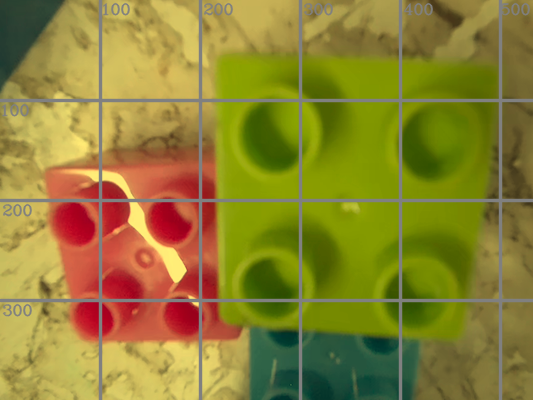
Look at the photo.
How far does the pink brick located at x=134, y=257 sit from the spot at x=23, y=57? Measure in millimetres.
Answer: 47
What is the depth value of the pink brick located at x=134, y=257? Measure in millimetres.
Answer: 74
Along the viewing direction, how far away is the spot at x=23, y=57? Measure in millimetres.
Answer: 90
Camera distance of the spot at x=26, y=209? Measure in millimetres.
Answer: 98
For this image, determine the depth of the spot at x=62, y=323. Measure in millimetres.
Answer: 104
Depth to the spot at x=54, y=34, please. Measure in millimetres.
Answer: 88
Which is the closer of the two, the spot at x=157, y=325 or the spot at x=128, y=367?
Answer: spot at x=157, y=325
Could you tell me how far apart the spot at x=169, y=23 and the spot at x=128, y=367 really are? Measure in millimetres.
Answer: 75
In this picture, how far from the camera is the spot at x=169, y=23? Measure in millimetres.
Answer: 84
